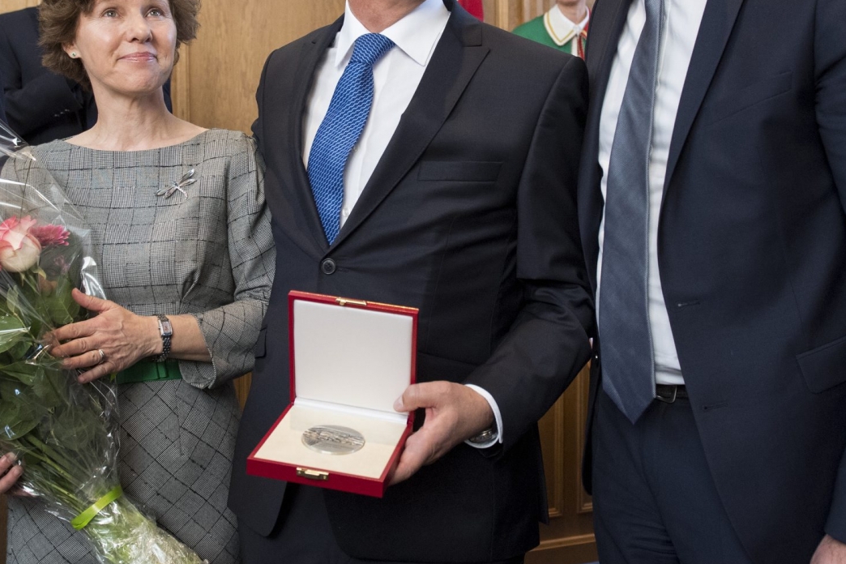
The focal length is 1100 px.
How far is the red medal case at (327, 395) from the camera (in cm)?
149.8
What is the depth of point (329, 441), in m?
1.488
